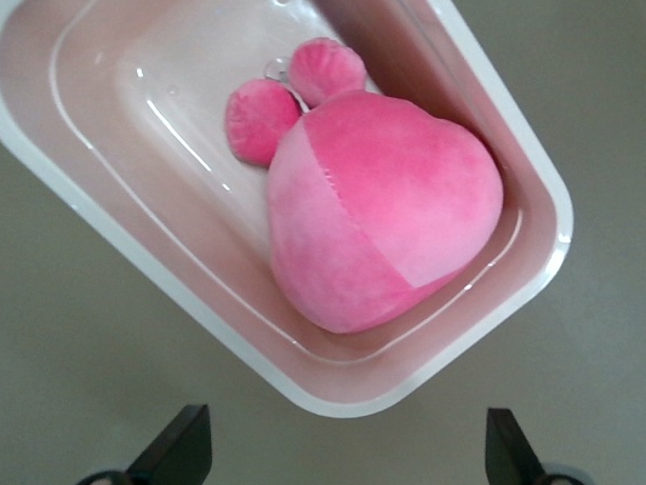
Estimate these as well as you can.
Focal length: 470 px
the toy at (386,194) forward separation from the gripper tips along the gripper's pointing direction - 5.6 inches.
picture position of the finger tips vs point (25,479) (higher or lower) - Higher.
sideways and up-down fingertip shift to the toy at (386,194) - 0.5 inches to the right / 3.0 inches up.
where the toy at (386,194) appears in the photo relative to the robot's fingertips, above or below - Above.
